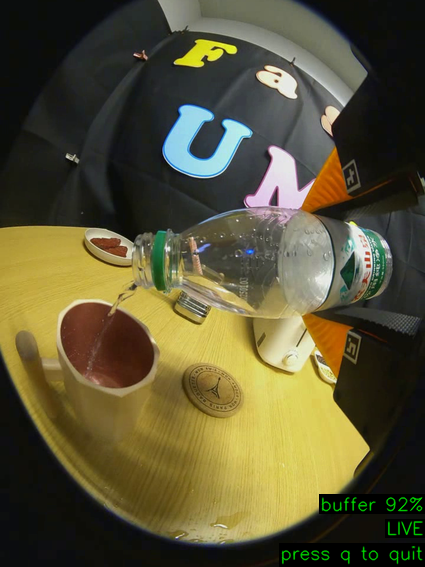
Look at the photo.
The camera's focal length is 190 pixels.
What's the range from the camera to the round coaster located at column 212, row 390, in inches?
9.1

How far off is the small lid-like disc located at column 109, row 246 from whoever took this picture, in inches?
18.8

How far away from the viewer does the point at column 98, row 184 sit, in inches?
25.0

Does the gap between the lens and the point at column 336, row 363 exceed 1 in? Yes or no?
yes

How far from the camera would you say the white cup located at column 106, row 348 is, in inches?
5.4

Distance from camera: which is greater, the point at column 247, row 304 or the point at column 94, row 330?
point at column 94, row 330

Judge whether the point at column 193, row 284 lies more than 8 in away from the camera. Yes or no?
no

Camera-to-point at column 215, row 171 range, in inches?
22.6

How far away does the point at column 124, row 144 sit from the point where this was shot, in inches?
23.0

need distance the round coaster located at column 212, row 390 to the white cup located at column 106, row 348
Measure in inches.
6.4

